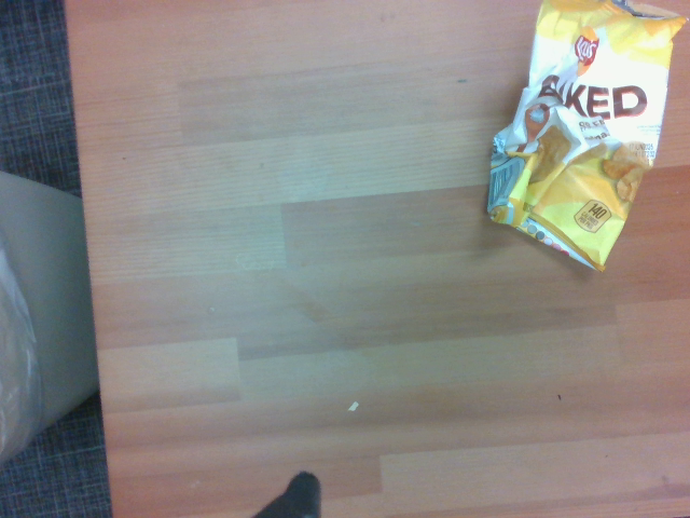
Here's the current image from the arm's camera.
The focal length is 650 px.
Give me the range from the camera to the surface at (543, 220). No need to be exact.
The surface at (543, 220) sits about 416 millimeters away.
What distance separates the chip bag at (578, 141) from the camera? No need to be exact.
Its depth is about 384 millimeters.
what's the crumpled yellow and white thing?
It's a bag of baked chips.
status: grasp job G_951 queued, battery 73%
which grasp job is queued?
G_951
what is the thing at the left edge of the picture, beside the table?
It looks like a light grey bin with a clear plastic liner.
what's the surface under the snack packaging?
The snack packaging is lying on a wooden tabletop.
